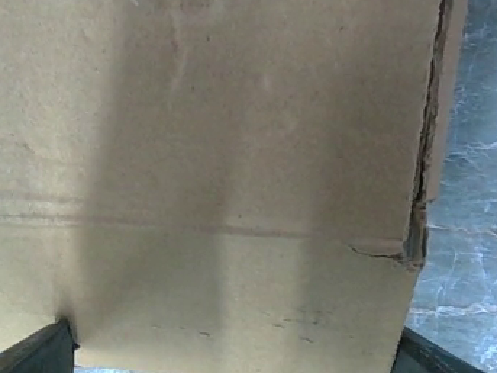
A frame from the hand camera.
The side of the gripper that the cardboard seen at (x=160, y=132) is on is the left.
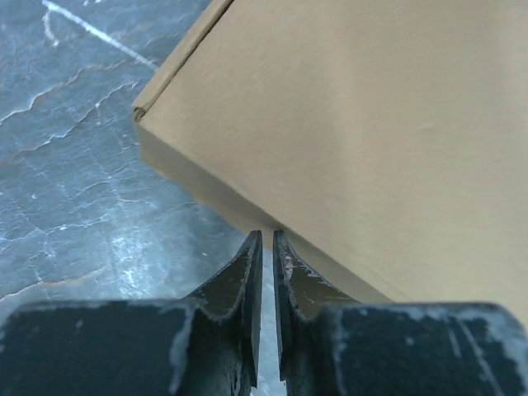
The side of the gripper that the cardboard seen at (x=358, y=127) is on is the right.
